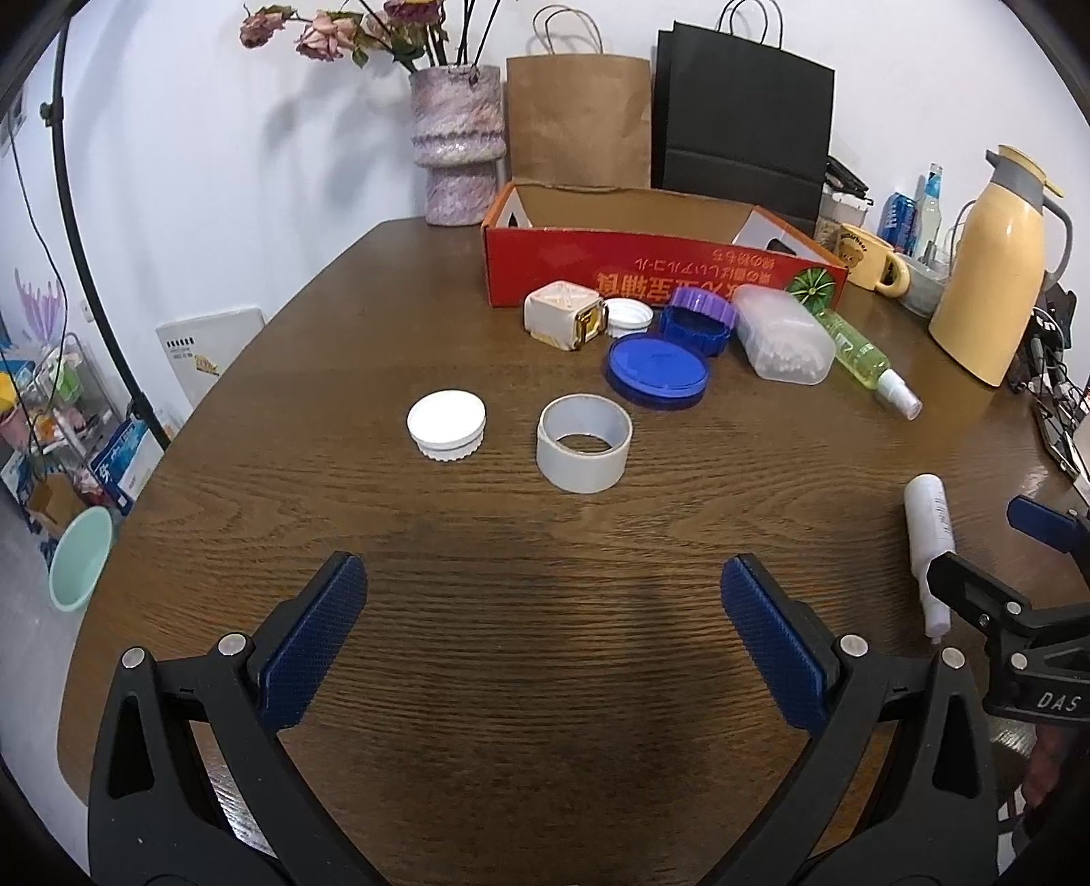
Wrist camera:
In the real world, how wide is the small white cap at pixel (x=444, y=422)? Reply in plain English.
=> Approximately 40 mm.
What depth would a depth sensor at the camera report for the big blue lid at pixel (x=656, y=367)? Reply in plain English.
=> Estimated at 248 mm.
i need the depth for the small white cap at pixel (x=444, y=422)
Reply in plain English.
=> Somewhere near 208 mm.
